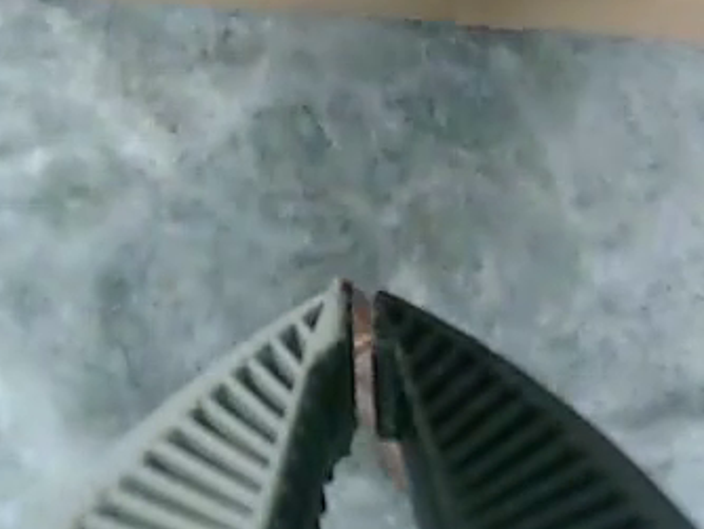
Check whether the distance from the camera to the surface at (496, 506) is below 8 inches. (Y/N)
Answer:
Y
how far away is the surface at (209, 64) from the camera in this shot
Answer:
6.1 inches
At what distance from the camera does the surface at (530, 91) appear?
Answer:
6.2 inches
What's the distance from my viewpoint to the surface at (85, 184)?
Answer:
6.0 inches
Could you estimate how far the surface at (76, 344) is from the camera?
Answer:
6.1 inches
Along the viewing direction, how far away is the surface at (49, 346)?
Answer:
6.1 inches
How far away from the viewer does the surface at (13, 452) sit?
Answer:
6.1 inches
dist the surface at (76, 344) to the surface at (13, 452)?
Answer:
0.7 inches
